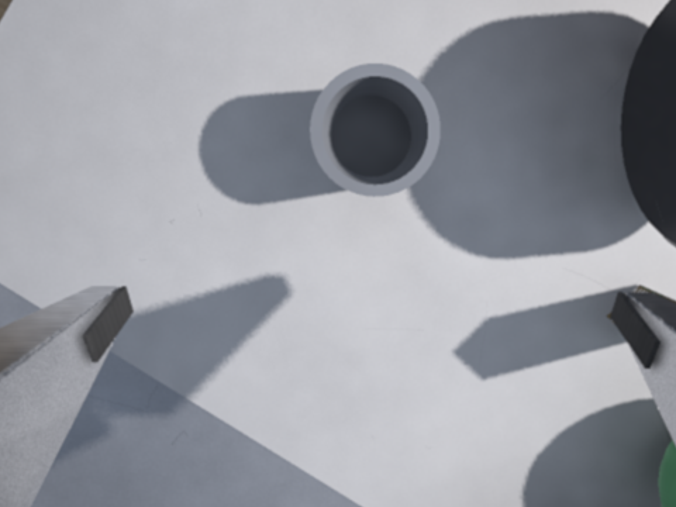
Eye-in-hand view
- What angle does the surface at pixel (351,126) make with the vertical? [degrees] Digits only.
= 90
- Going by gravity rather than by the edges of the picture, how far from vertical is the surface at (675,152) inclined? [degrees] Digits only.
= 0
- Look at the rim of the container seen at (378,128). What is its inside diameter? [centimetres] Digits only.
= 3
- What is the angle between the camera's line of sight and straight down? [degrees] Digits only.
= 11
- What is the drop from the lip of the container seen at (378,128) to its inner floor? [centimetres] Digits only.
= 4
